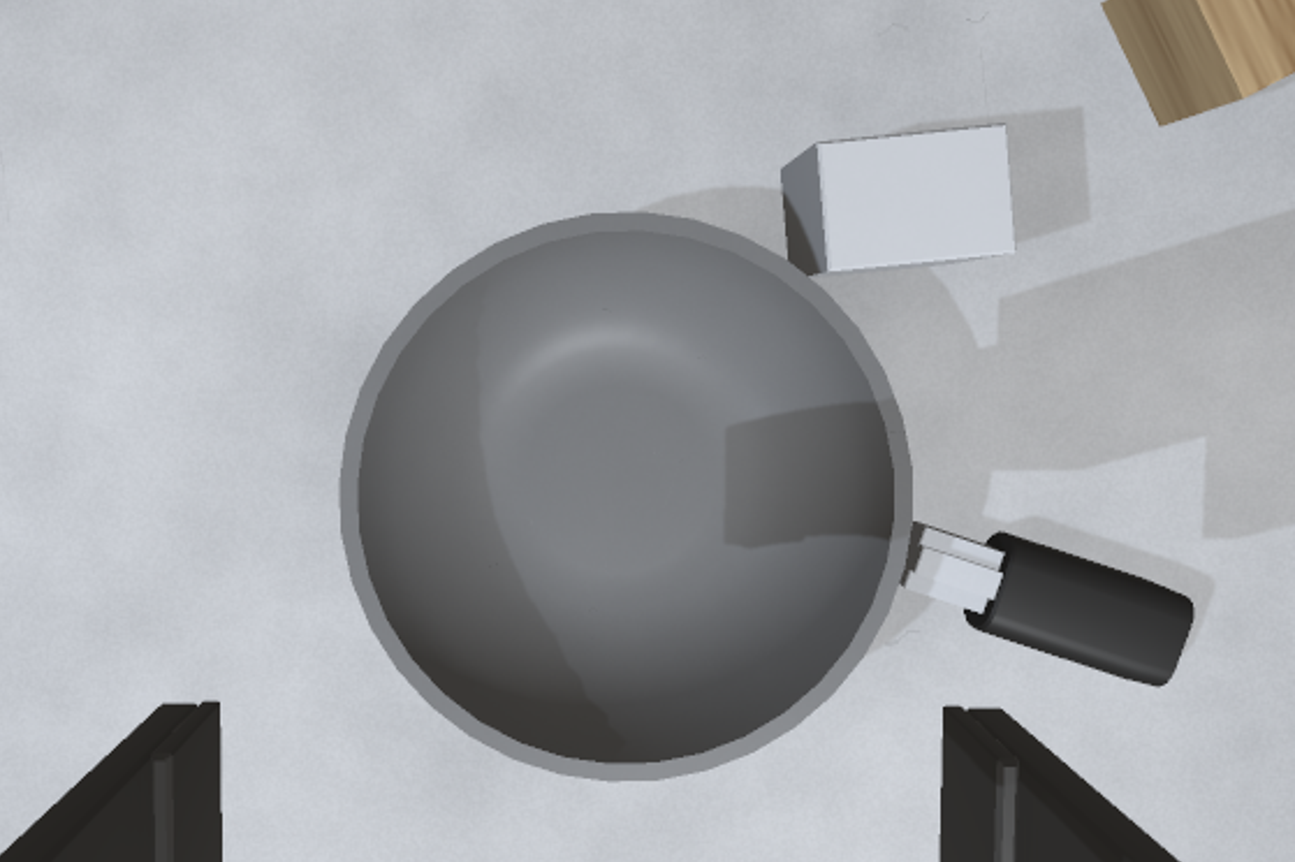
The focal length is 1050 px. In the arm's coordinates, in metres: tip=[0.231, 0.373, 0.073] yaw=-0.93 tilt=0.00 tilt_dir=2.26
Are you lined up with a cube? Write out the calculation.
Cube: at (1212, 19)
Going straight down, the gripper lands at: (573, 598)
Gap right in the image: about 0.101 m
Gap up in the image: about 0.099 m
Image right, in the arm's axes = (cos(yaw), sin(yaw)) = (cos(-0.93), sin(-0.93)) = (0.598, -0.802)
Image up, in the arm's axes = (-sin(yaw), cos(yaw)) = (0.802, 0.598)
Move = gap right * image right + gap up * image up = 0.101 * (0.598, -0.802) + 0.099 * (0.802, 0.598) = (0.140, -0.022) m
New position = tip + move = (0.231, 0.373) + (0.140, -0.022) = (0.371, 0.351) m
Length of the move = sqrt(0.140^2 + (-0.022)^2) = 0.142 m
Lined up (within 0.02 m)? 0.142 >= 0.02, so no
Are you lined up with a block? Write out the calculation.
Block: at (900, 200)
Going straight down, the gripper lands at: (573, 598)
Gap right in the image: about 0.051 m
Gap up in the image: about 0.070 m
Image right, in the arm's axes = (cos(yaw), sin(yaw)) = (cos(-0.93), sin(-0.93)) = (0.598, -0.802)
Image up, in the arm's axes = (-sin(yaw), cos(yaw)) = (0.802, 0.598)
Move = gap right * image right + gap up * image up = 0.051 * (0.598, -0.802) + 0.070 * (0.802, 0.598) = (0.087, 0.001) m
New position = tip + move = (0.231, 0.373) + (0.087, 0.001) = (0.318, 0.374) m
Length of the move = sqrt(0.087^2 + 0.001^2) = 0.087 m
Lined up (within 0.02 m)? 0.087 >= 0.02, so no
